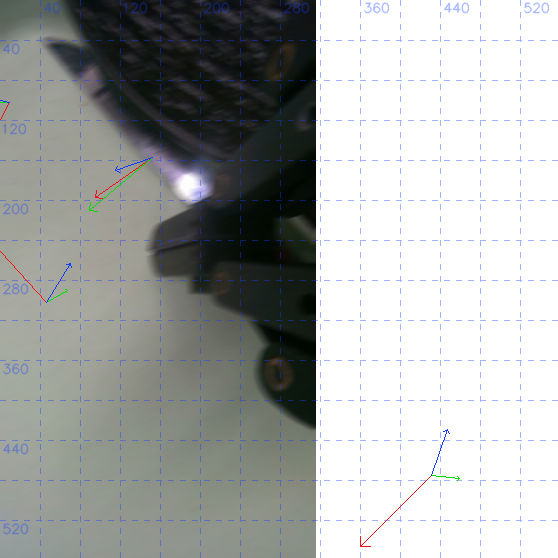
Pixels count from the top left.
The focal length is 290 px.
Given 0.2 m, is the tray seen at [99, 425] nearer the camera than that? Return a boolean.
true
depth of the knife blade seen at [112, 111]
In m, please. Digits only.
0.111
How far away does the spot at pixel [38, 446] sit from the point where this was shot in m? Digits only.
0.127
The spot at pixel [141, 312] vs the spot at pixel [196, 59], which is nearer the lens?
spot at pixel [196, 59]
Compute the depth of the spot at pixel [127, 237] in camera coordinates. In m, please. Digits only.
0.115
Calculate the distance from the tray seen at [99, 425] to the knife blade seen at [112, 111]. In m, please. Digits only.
0.129
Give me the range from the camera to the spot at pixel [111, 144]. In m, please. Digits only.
0.112
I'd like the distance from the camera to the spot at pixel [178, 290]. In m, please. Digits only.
0.114
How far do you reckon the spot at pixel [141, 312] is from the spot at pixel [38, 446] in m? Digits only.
0.077
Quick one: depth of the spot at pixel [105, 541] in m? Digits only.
0.127
